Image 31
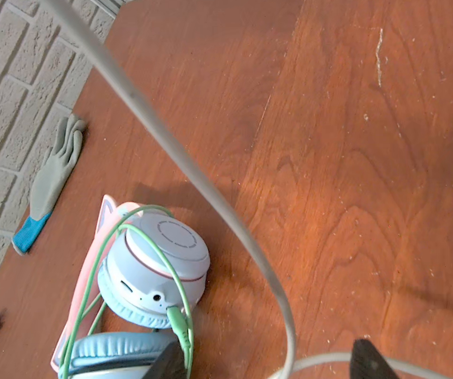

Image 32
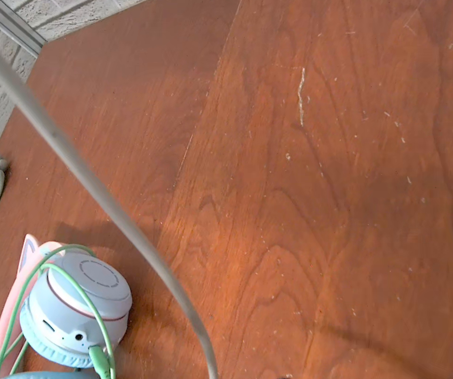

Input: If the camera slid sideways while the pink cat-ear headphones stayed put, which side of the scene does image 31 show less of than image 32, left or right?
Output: right
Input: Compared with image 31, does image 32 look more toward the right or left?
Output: right
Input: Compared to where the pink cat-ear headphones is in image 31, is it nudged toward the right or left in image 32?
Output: left
